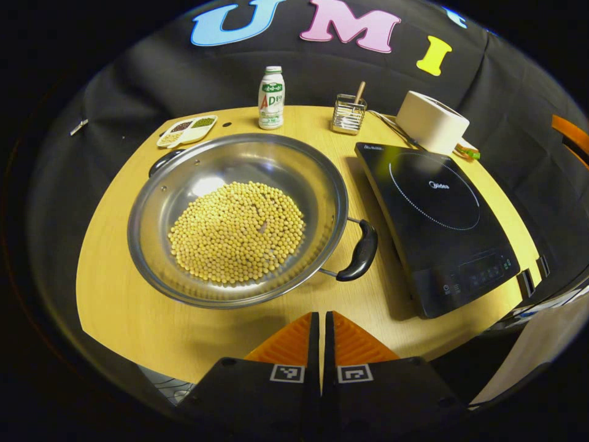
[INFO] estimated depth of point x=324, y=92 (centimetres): 58.7
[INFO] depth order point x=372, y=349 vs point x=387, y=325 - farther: point x=387, y=325
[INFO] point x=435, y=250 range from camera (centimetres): 20.7
